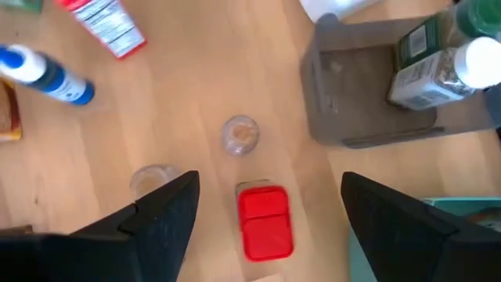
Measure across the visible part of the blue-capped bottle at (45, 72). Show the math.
True size: about 3.1 cm
Edges: (38, 89), (52, 58)
Size in pixels = sqrt((52 - 38)^2 + (89 - 58)^2) = 34 px
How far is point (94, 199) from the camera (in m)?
0.296
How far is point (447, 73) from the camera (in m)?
0.250
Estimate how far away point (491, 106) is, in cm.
34.0
